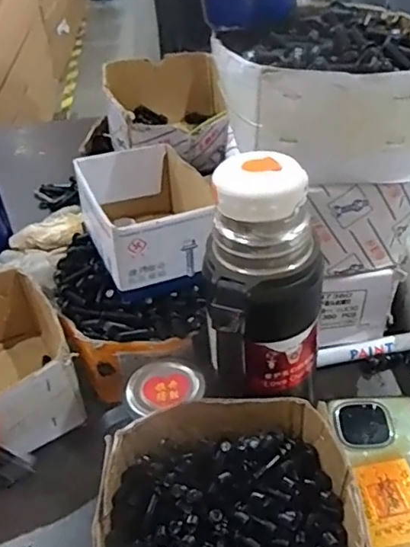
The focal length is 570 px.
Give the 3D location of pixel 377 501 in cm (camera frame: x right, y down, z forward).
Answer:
(12.2, 16.2, 38.4)

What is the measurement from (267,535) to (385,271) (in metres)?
0.235

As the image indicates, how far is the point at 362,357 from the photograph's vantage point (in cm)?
49.4

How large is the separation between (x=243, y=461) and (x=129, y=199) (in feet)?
0.839

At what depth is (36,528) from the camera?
1.307ft

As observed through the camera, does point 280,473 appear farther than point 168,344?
No

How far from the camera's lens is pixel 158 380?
1.412 ft

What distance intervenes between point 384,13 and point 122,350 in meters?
0.336

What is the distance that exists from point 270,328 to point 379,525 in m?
0.161

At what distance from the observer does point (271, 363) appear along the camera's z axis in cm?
36.5

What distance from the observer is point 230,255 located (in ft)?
1.131

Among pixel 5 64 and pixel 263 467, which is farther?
pixel 5 64

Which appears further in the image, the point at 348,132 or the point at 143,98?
the point at 143,98

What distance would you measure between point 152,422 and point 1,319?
8.47 inches

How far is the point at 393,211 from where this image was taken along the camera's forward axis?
1.406 ft

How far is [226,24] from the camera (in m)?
0.428

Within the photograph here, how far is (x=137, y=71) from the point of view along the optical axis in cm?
70.7

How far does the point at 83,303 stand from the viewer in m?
0.473

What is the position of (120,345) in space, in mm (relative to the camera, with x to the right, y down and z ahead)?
(-66, 58, 451)

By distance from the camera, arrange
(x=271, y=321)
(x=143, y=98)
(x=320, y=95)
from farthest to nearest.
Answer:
(x=143, y=98) → (x=320, y=95) → (x=271, y=321)

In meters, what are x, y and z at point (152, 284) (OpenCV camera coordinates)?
(-0.040, 0.010, 0.448)

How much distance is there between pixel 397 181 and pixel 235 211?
0.158m

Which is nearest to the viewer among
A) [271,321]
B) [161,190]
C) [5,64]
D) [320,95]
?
[271,321]
